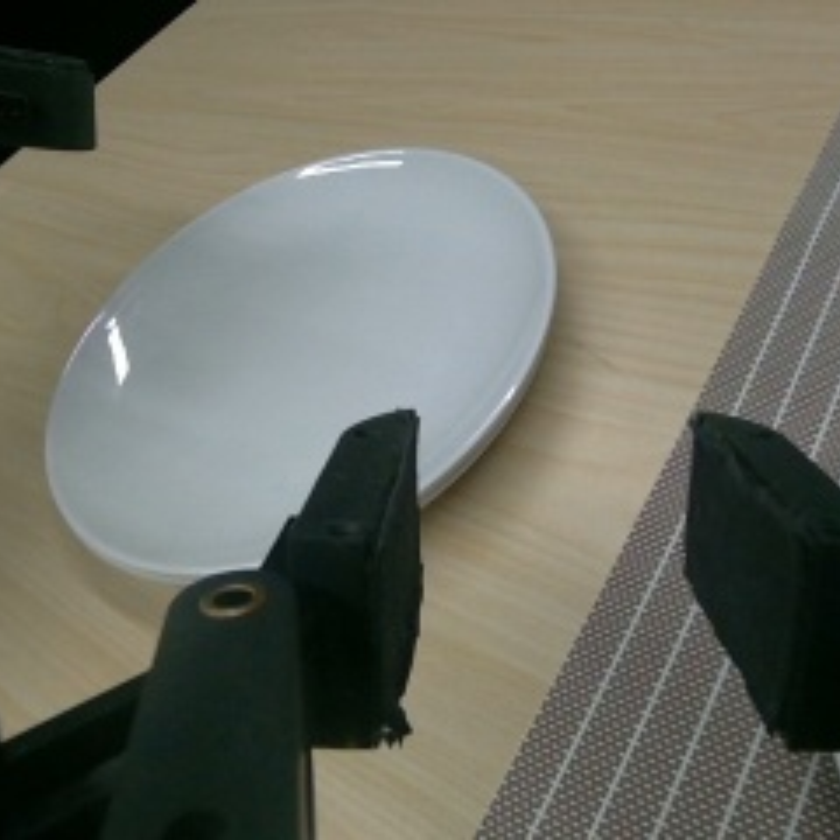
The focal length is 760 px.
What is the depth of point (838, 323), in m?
0.239
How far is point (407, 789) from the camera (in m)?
0.197
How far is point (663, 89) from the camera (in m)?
0.344
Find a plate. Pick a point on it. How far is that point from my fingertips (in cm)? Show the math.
Where the fingertips would meet: at (548, 478), depth ≈ 11.2 cm
Plate: at (344, 302), depth ≈ 31.1 cm
Forward = object depth - fingertip depth = 31.1 - 11.2 = 19.9 cm
Right of the fingertips ≈ -6.7 cm
Down from the fingertips ≈ -5.7 cm
Total distance = √(forward² + right² + down²) = √(19.9² + (-6.7)² + (-5.7)²) = 21.8 cm
